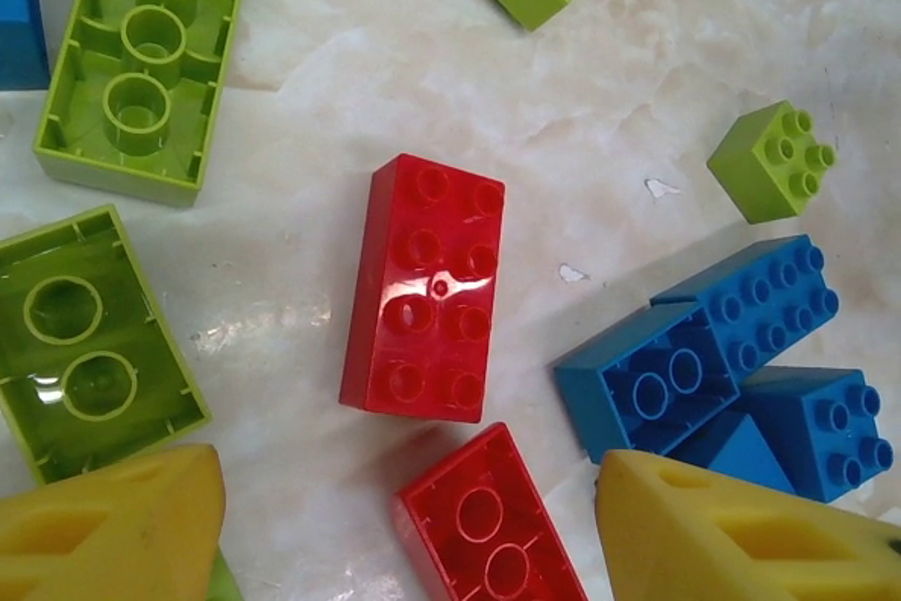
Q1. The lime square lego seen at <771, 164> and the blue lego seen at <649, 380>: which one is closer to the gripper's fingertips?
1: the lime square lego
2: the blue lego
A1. 2

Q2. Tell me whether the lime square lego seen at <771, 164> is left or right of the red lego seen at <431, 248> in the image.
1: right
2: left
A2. 1

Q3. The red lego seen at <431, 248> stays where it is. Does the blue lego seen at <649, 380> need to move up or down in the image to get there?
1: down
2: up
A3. 2

